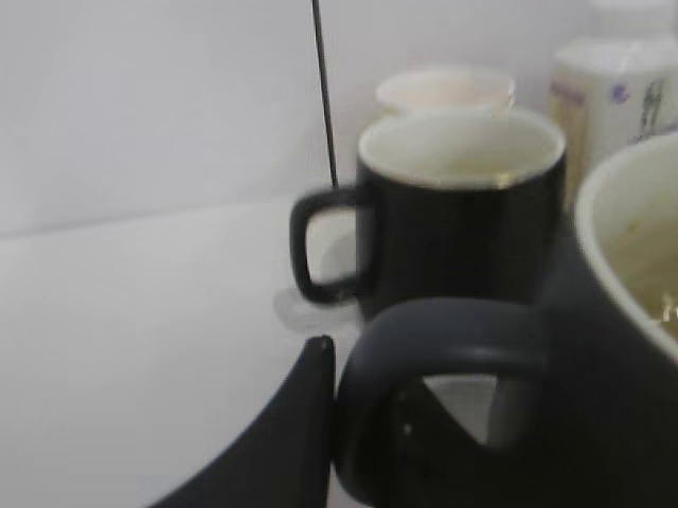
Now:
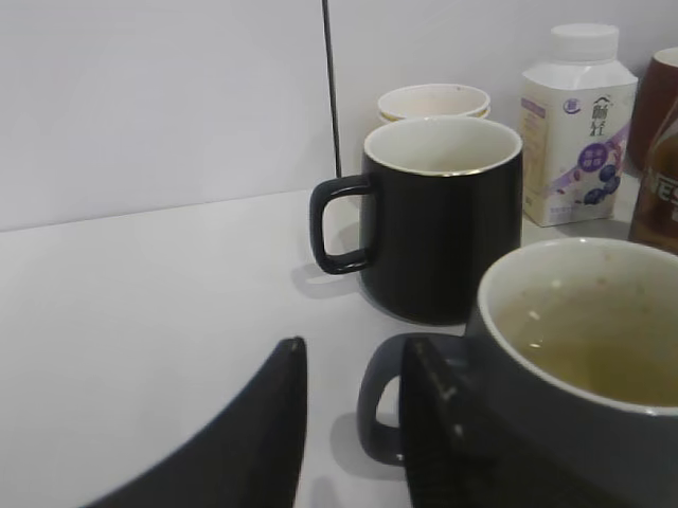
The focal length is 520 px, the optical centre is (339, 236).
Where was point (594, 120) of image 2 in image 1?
[645, 110]
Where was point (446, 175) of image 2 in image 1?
[464, 187]
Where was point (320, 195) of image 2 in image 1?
[302, 209]
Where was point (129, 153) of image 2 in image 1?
[87, 152]
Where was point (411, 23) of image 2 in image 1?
out of view
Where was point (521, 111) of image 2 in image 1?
[552, 100]
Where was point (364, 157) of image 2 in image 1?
[359, 163]
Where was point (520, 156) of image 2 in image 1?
[563, 160]
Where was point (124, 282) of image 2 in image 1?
[72, 309]
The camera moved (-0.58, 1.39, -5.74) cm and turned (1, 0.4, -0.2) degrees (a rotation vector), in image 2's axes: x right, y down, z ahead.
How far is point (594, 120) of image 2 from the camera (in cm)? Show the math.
Same point in image 1: (645, 110)
Lens distortion: small
Corrected for the turn = (645, 110) rotated by (-1, -0.4, 0.2) degrees = (639, 121)
Shift in x = 639 - 594 = 45 px
Pixels from centre = 639 - 339 = 300 px
Depth = (focal length * move right - pixels from centre * move ahead) / shift = (520 * (-0.58) - 300 * (-5.74)) / 45 = (-301.6 - (-1722)) / 45 = 1420.4 / 45 = 31.6 cm
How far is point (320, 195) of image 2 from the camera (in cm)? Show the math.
Same point in image 1: (302, 209)
Lens distortion: small
Corrected for the turn = (302, 209) rotated by (-1, -0.4, 0.2) degrees = (298, 218)
Shift in y = 218 - 195 = 23 px
Pixels from centre = 218 - 236 = -18 px
Depth = (focal length * move down - pixels from centre * move ahead) / shift = (520 * 1.39 - (-18) * (-5.74)) / 23 = (722.8 - 103.32) / 23 = 619.48 / 23 = 26.9 cm
